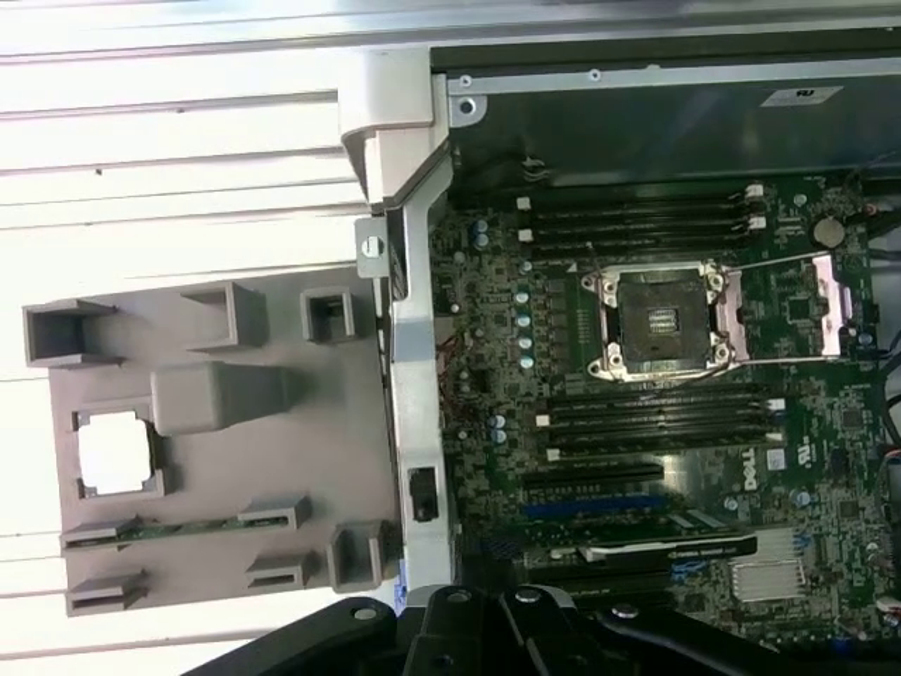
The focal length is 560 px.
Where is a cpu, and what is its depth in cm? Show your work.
Position in the image: (114, 455)
Endpoints: (110, 413), (118, 491)
Size in the image = √((118 − 110)² + (491 − 413)²) = 78 px
True size ≈ 5.0 cm
Depth = focal length × true size / size in the image = 560 × 5.0 / 78 = 35.9 cm
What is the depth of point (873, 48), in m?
0.22
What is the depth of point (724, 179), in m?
0.36
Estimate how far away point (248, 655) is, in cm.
9.1
